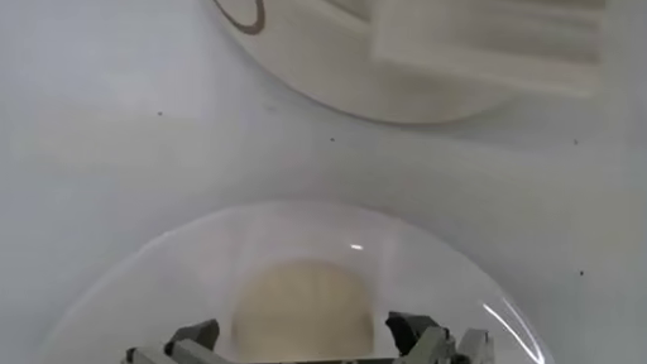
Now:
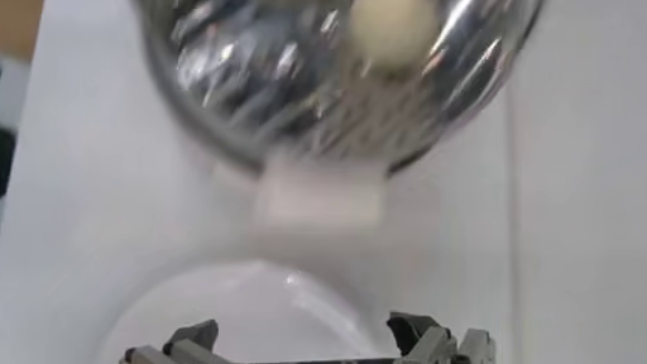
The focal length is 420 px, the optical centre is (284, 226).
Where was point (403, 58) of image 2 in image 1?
out of view
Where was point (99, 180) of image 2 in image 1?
[68, 45]
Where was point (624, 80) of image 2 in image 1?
out of view
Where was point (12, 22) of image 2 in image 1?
out of view
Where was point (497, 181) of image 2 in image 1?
out of view
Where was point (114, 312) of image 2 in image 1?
[84, 278]
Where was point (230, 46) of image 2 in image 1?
out of view
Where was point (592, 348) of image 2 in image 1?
out of view
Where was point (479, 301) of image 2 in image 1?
out of view
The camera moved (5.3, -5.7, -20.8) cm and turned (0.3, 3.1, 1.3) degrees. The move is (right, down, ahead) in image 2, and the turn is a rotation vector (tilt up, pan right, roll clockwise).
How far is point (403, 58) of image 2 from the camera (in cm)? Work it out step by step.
Same point in image 1: out of view, so can't triangulate
Depth: about 33.9 cm
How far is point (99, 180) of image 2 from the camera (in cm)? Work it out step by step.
Same point in image 1: (68, 45)
Lens distortion: small
Corrected for the turn = (68, 45) rotated by (-0.3, -3.1, -1.3) degrees = (35, 47)
Disparity in y = 47 - 180 = -133 px
Pixels from centre = 47 - 226 = -179 px
Depth = (focal length * move down - pixels from centre * move ahead) / disparity = (420 * (-5.7) - (-179) * (-20.8)) / (-133) = (-2394 - 3723.2) / (-133) = -6117.2 / (-133) = 46.0 cm
